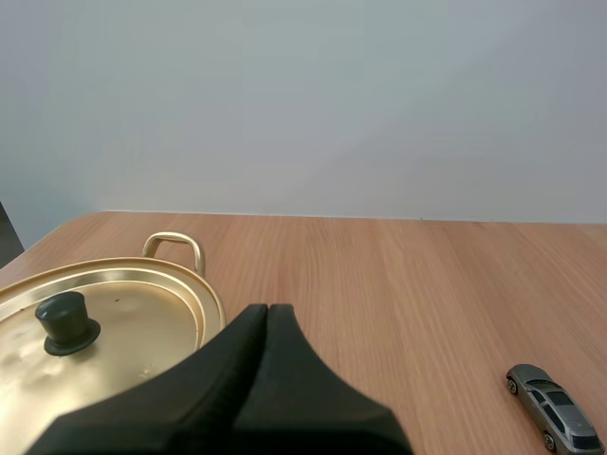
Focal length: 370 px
> For this image, is the lid at (104, 328) less than 10 cm away from the camera? True or false?
False
> How far away from the viewer does the dark knob at (66, 321) sit? Report lengths in cm.
19.6 cm
> What's the range from the camera to the car at (554, 420)? Report lengths in cm.
22.6 cm
